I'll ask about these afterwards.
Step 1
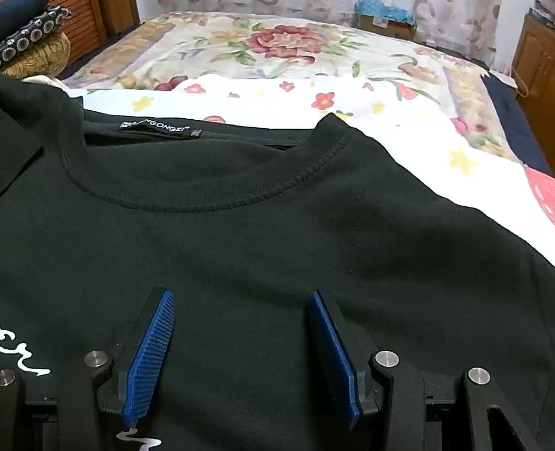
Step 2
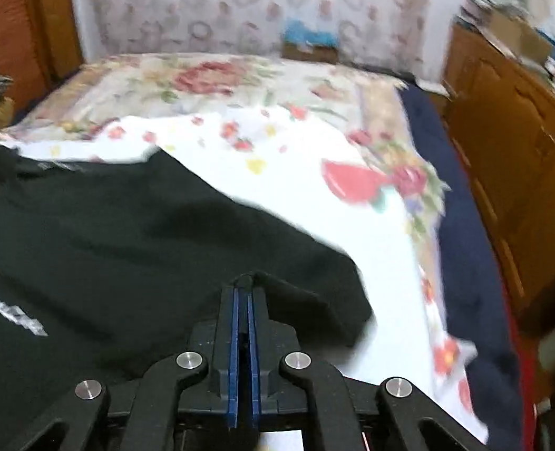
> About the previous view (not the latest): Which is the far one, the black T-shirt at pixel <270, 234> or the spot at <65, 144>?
The spot at <65, 144>
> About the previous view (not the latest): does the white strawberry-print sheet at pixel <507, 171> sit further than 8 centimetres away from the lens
Yes
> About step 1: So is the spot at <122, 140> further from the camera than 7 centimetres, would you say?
Yes
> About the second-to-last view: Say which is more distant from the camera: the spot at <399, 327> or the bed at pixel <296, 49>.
The bed at pixel <296, 49>
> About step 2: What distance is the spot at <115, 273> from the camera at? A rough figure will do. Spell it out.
Nineteen centimetres
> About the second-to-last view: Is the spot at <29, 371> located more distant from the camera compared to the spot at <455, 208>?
No
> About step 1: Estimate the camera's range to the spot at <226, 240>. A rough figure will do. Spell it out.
Fourteen centimetres
